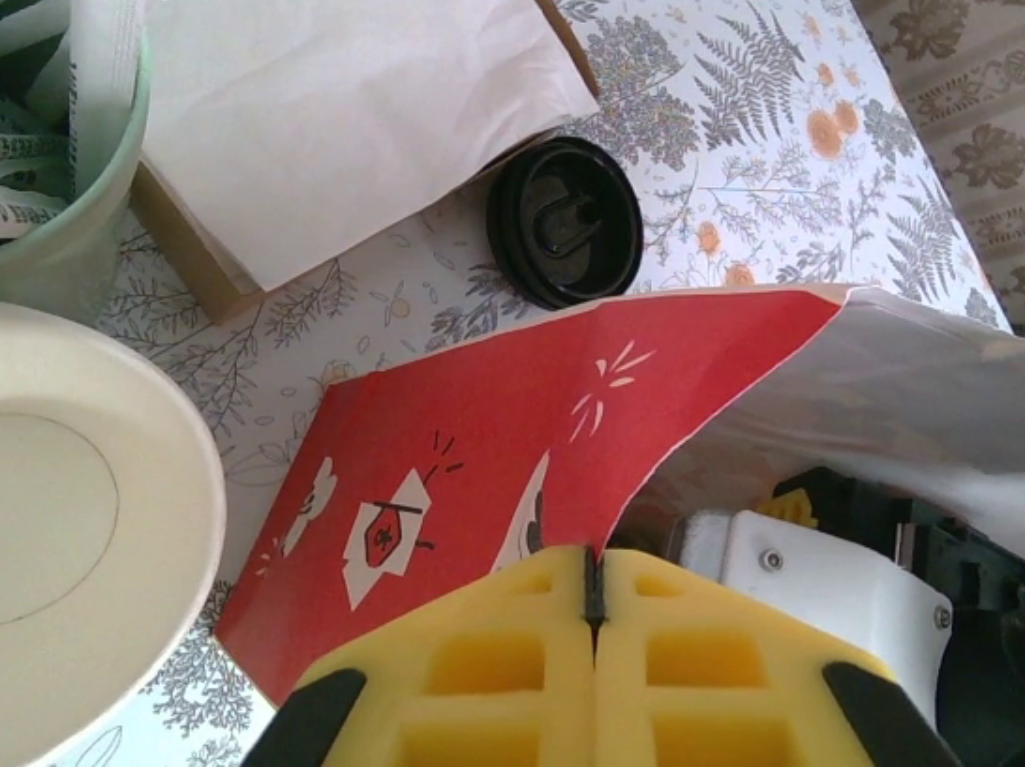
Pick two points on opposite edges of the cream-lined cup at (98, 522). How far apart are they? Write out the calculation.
True size ≈ 7.5 cm
Edges: (98, 334), (98, 726)
Size in the image = 726 - 334 = 392 px
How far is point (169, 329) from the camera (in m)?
0.29
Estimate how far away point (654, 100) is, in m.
0.48
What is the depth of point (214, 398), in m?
0.30
